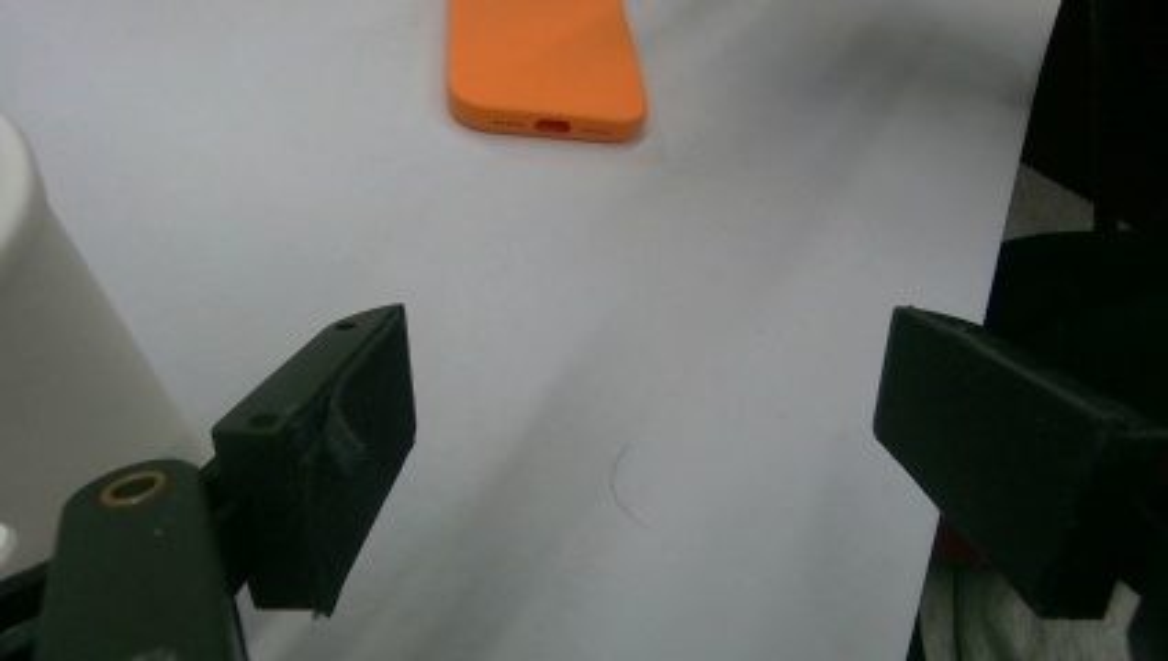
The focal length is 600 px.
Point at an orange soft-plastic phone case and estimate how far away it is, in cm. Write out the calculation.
Pixel: (541, 64)
Edge pixels: (450, 70), (637, 70)
Size in pixels = 637 − 450 = 187 px
Real size ≈ 7.4 cm
Distance from the camera = focal length × real size ÷ size in pixels = 600 × 7.4 ÷ 187 = 23.7 cm
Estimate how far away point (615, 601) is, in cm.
14.1
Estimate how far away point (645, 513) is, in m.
0.15
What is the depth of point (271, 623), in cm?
12.4
